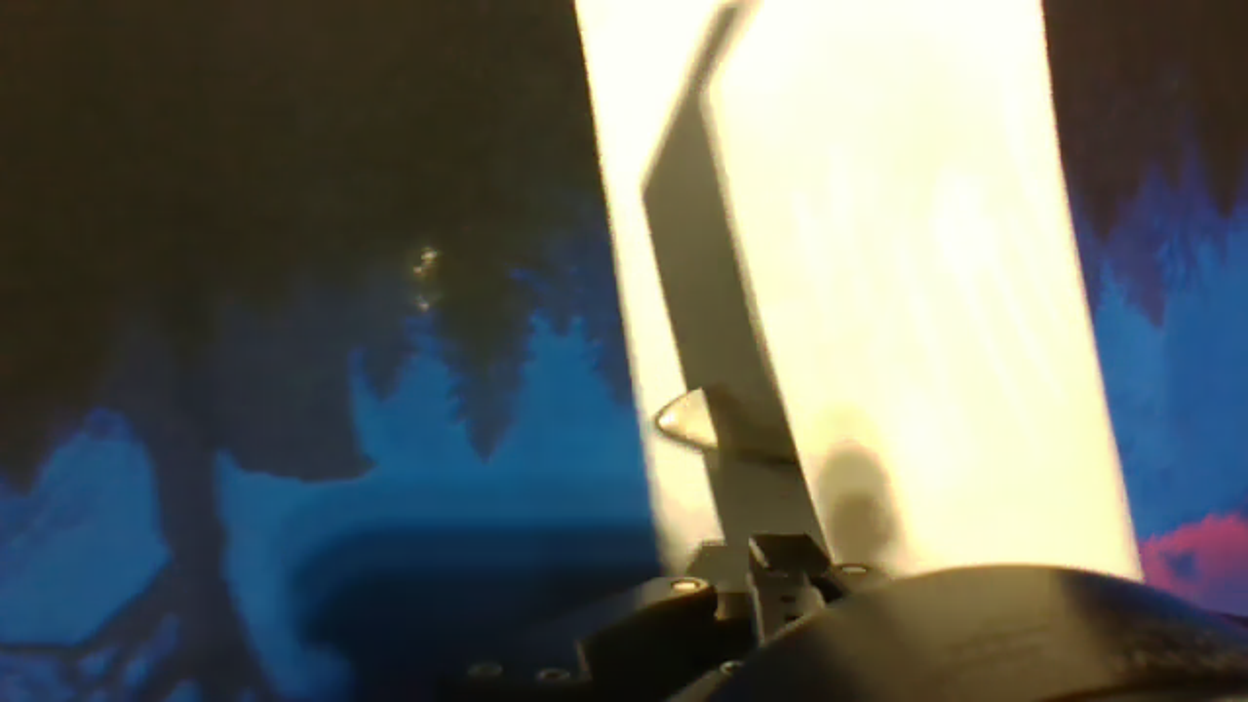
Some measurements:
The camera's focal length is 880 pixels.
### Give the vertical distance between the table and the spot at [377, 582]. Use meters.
0.000 m

